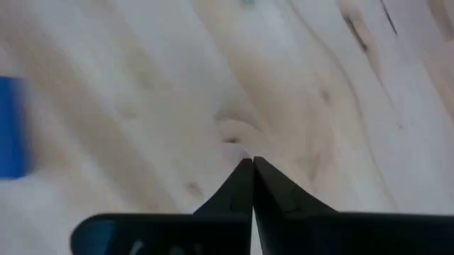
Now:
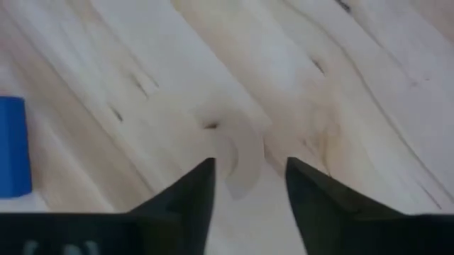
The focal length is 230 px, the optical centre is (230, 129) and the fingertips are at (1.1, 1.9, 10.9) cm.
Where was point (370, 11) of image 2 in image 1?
[384, 57]
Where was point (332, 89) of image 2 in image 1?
[332, 120]
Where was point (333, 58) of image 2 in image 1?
[339, 93]
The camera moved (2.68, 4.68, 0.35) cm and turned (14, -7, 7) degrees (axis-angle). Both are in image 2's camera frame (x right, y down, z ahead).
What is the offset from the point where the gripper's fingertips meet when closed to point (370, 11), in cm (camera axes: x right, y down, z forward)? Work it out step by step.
In image 1: (384, 57)
Lens distortion: small
With the camera's turn undone = (384, 57) rotated by (-14, 7, -7) degrees = (411, 91)
Parallax in y = 91 - 11 = 80 px
Pixels from centre = 91 - 129 = -38 px
Depth = (focal length * move down - pixels from centre * move ahead) / parallax = (230 * 4.68 - (-38) * 0.35) / 80 = (1076.4 - (-13.3)) / 80 = 1089.7 / 80 = 13.6 cm
Right of the camera ~ 8.4 cm
Down from the camera ~ -7.1 cm
From the fingertips = (right, down, depth) - fingertips = (8.4, -7.1, 13.6) - (1.1, 1.9, 10.9) = (7.3, -9.0, 2.7) cm
Between the fingers? no
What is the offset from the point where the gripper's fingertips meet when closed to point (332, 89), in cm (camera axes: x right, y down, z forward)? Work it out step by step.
In image 1: (332, 120)
Lens distortion: small
With the camera's turn undone = (332, 120) rotated by (-14, 7, -7) degrees = (371, 163)
Parallax in y = 163 - 89 = 74 px
Pixels from centre = 163 - 129 = 34 px
Depth = (focal length * move down - pixels from centre * move ahead) / parallax = (230 * 4.68 - 34 * 0.35) / 74 = (1076.4 - 11.9) / 74 = 1064.5 / 74 = 14.4 cm
Right of the camera = (x - centre x) * depth / focal length = (332 - 230) * 14.4 / 230 = 6.4 cm
Down from the camera = (y - centre y) * depth / focal length = (89 - 129) * 14.4 / 230 = -2.5 cm
From the fingertips = (right, down, depth) - fingertips = (6.4, -2.5, 14.4) - (1.1, 1.9, 10.9) = (5.3, -4.4, 3.5) cm
Between the fingers? no
